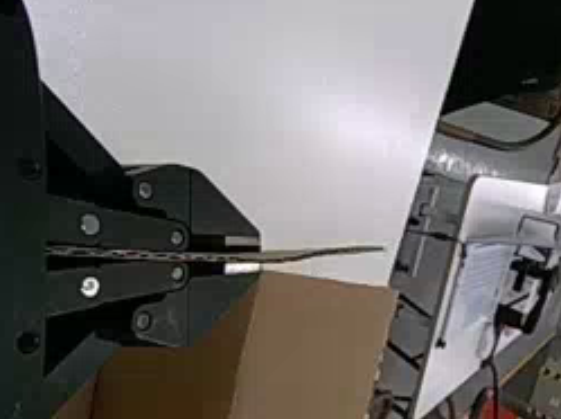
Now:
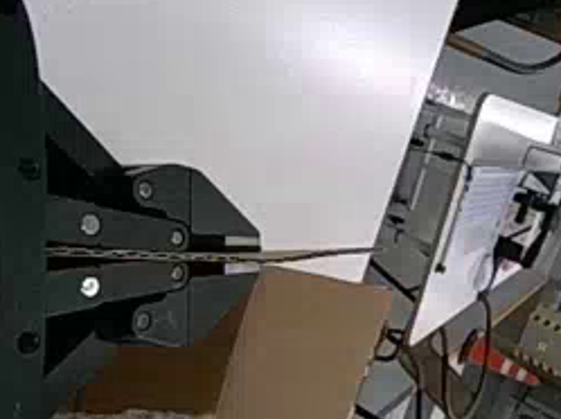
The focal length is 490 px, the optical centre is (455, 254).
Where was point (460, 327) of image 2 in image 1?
[467, 392]
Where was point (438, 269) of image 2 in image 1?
[438, 344]
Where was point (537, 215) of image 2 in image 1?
[534, 282]
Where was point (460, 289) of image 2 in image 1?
[463, 360]
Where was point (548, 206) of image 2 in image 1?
[545, 271]
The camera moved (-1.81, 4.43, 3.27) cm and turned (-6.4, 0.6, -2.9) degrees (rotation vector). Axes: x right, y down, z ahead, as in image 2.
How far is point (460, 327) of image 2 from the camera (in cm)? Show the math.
Same point in image 1: (467, 392)
Lens distortion: small
Without the rotation = (467, 392) rotated by (6.4, -0.6, 2.9) degrees = (456, 335)
Shift in y = 335 - 327 = 8 px, too small to triangulate
Depth ≈ 480.5 cm
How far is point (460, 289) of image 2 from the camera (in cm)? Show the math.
Same point in image 1: (463, 360)
Lens distortion: small
Without the rotation = (463, 360) rotated by (6.4, -0.6, 2.9) degrees = (454, 304)
Shift in y = 304 - 289 = 15 px
Pixels from centre = 304 - 254 = 50 px
Depth = (focal length * move down - pixels from centre * move ahead) / shift = (490 * 4.43 - 50 * 3.27) / 15 = (2170.7 - 163.5) / 15 = 2007.2 / 15 = 133.8 cm
